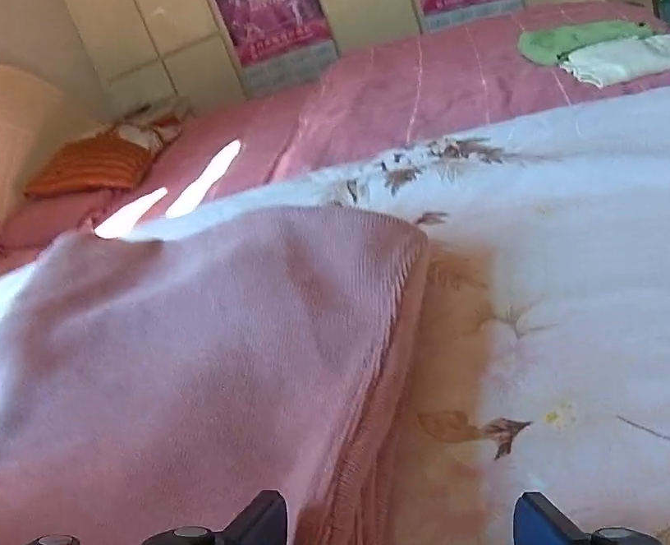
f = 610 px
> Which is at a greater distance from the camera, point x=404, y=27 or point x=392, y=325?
point x=404, y=27
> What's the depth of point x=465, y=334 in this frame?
roughly 25.0 cm
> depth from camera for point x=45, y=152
roughly 196.9 cm
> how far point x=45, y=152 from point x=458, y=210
roughly 200.2 cm
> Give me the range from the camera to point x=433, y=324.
roughly 26.2 cm
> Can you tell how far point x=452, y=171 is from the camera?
roughly 37.1 cm
